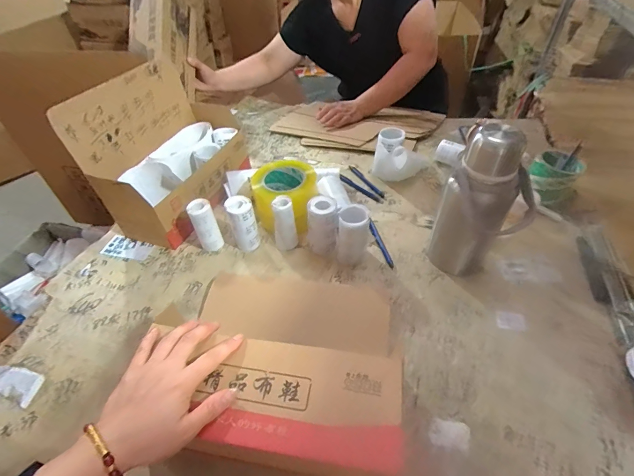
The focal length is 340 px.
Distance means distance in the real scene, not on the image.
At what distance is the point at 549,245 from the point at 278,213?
0.516 meters

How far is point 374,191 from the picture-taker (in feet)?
2.499

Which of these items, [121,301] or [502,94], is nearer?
[121,301]

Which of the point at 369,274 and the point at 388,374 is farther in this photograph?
the point at 369,274

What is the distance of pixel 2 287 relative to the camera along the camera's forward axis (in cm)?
101.7

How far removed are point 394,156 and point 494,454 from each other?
529 mm

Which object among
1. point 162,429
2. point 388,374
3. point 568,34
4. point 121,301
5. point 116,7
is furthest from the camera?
point 568,34

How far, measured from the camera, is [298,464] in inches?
16.49

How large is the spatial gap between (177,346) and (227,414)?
90mm

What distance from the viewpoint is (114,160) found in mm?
674

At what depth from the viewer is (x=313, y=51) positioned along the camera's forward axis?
45.90 inches

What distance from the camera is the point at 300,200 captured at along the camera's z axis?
65.6 centimetres

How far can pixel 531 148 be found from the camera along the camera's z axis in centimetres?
89.4

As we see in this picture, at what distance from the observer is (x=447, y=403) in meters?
0.456

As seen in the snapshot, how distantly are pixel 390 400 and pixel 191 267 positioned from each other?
0.444 metres

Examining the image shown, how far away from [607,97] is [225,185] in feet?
3.932

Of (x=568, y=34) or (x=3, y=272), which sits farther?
(x=568, y=34)

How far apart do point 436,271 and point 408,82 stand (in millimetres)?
706

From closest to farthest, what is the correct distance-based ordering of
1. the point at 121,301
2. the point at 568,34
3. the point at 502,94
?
the point at 121,301, the point at 568,34, the point at 502,94

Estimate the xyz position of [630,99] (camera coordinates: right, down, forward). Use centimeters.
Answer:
(95.6, -42.2, 103.4)

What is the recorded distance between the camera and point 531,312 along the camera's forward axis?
0.539 meters

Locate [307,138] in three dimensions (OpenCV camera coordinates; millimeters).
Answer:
(-26, -278, 953)

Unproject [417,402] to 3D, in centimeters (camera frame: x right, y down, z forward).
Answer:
(13.7, 22.3, 46.1)
